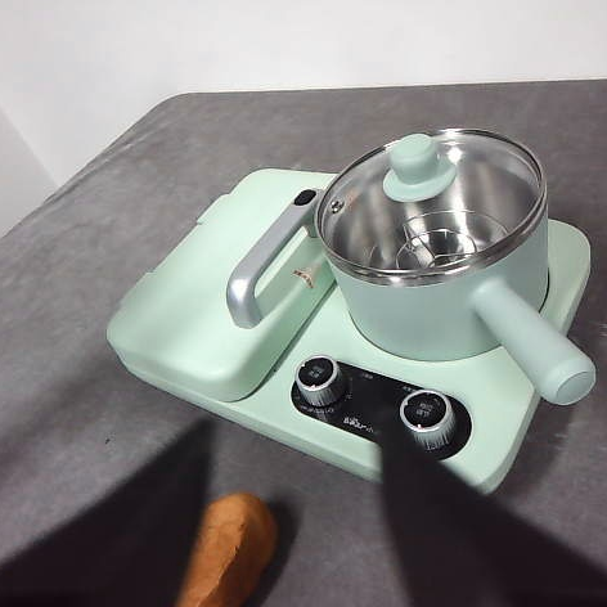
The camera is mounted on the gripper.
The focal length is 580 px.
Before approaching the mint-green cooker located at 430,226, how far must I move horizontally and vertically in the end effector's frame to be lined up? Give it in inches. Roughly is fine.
4 inches to the right, 1 inch down.
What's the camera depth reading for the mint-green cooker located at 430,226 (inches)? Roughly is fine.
16 inches.
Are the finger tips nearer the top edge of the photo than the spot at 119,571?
Yes.
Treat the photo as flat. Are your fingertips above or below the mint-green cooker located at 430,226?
The fingertips appear below the mint-green cooker located at 430,226 in the photo.
